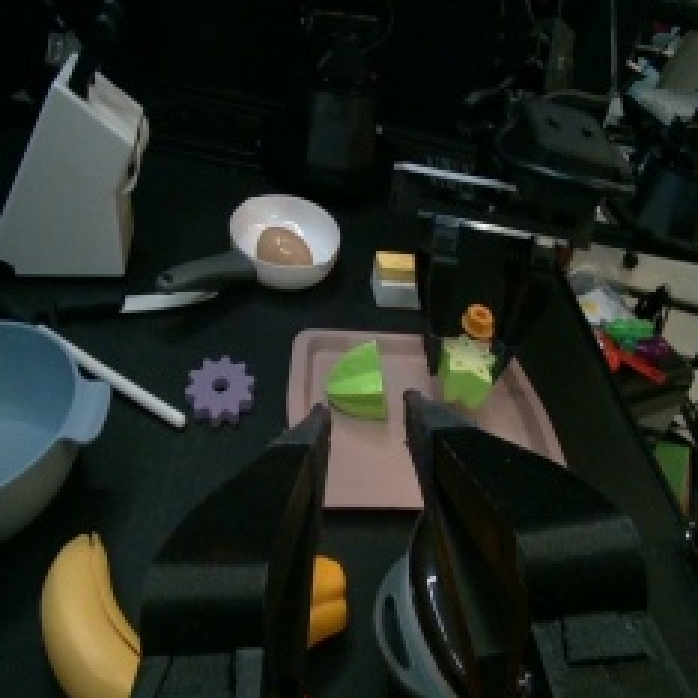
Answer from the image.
Looking through the camera, the spot at pixel <610, 559> is about 71 mm away.
Seen from the camera, the spot at pixel <159, 666> lies at a depth of 70 mm.
In camera coordinates, the spot at pixel <198, 627> has a depth of 70 mm.
Relative to the camera, the spot at pixel <186, 651> sits at a depth of 70 mm.
